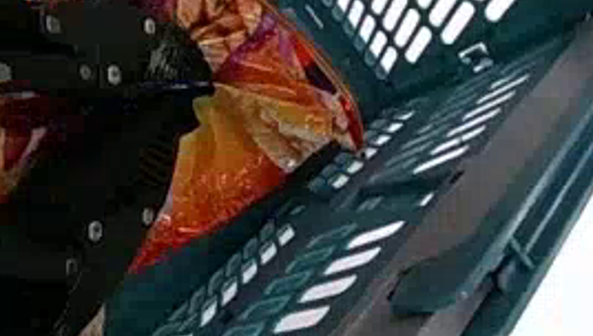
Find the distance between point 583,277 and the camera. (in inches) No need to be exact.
Approx. 12 in

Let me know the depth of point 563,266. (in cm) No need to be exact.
Approx. 30 cm

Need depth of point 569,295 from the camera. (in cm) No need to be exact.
Approx. 30 cm

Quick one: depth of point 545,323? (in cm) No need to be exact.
Approx. 29 cm

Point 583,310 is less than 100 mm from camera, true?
No

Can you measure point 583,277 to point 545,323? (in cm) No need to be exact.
Approx. 5 cm

